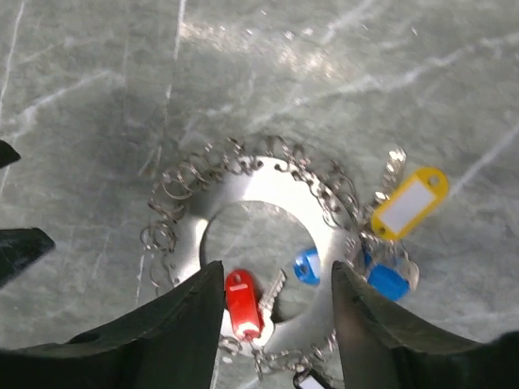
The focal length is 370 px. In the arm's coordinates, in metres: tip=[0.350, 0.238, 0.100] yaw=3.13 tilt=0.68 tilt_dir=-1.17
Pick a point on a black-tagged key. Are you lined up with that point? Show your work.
Black-tagged key: pixel (313, 386)
Going straight down, the gripper lands at: (325, 220)
Gap right in the picture: about -0.007 m
Gap up in the picture: about -0.122 m
Picture right, in the arm's axes = (cos(yaw), sin(yaw)) = (cos(3.13), sin(3.13)) = (-1.000, 0.012)
Picture up, in the arm's axes = (-sin(yaw), cos(yaw)) = (-0.012, -1.000)
Move = gap right * picture right + gap up * picture up = -0.007 * (-1.000, 0.012) + (-0.122) * (-0.012, -1.000) = (0.008, 0.122) m
New position = tip + move = (0.350, 0.238) + (0.008, 0.122) = (0.358, 0.360) m
Length of the move = sqrt(0.008^2 + 0.122^2) = 0.122 m
Lined up (within 0.02 m)? 0.122 >= 0.02, so no
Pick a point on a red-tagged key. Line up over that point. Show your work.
Red-tagged key: pixel (241, 300)
Going straight down, the gripper lands at: (325, 220)
Gap right in the picture: about -0.055 m
Gap up in the picture: about -0.059 m
Picture right, in the arm's axes = (cos(yaw), sin(yaw)) = (cos(3.13), sin(3.13)) = (-1.000, 0.012)
Picture up, in the arm's axes = (-sin(yaw), cos(yaw)) = (-0.012, -1.000)
Move = gap right * picture right + gap up * picture up = -0.055 * (-1.000, 0.012) + (-0.059) * (-0.012, -1.000) = (0.056, 0.058) m
New position = tip + move = (0.350, 0.238) + (0.056, 0.058) = (0.406, 0.296) m
Length of the move = sqrt(0.056^2 + 0.058^2) = 0.081 m
Lined up before the move (within 0.02 m)? 0.081 >= 0.02, so no
